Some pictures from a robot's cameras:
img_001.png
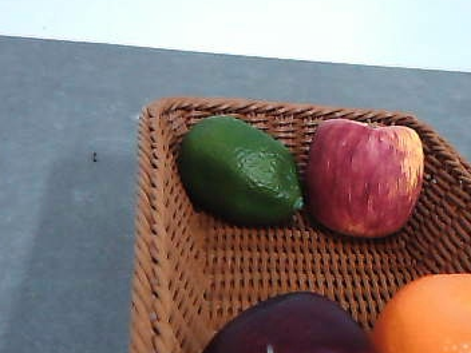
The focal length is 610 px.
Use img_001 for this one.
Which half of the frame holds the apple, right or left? right
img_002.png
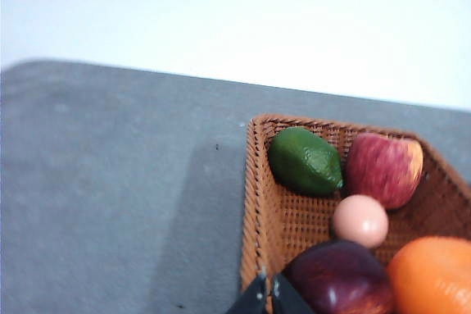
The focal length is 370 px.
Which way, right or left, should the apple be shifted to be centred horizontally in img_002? left
